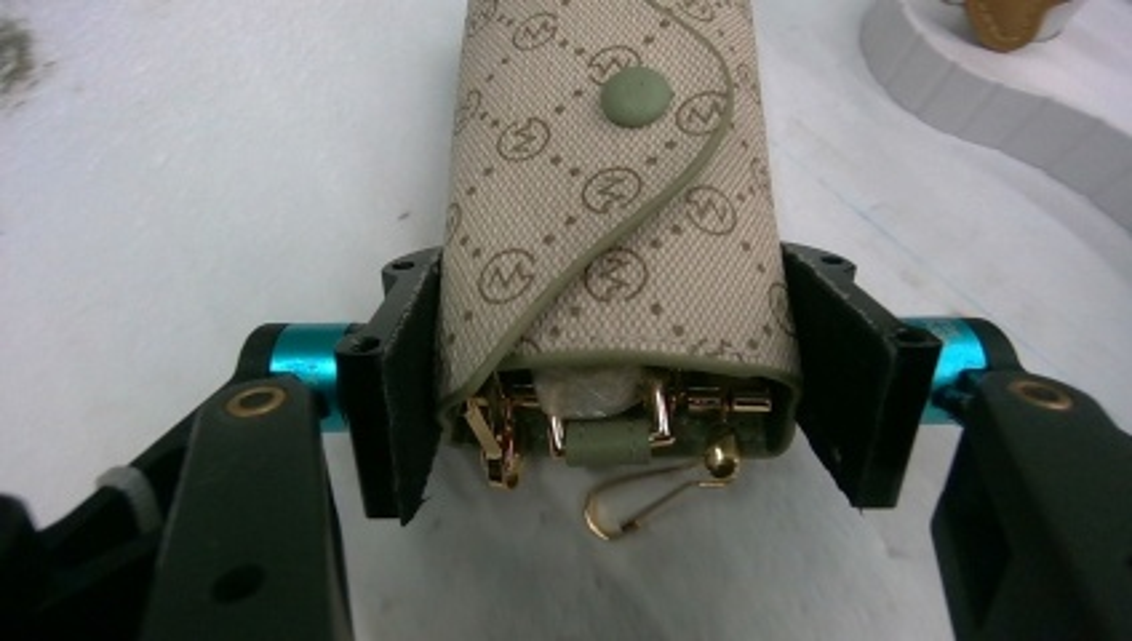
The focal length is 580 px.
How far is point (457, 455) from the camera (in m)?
0.10
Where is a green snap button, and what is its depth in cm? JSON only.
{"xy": [634, 92], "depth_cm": 8.5}
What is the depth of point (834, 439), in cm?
7.9
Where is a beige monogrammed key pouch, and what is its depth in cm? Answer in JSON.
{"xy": [615, 287], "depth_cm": 7.8}
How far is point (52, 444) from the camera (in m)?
0.10
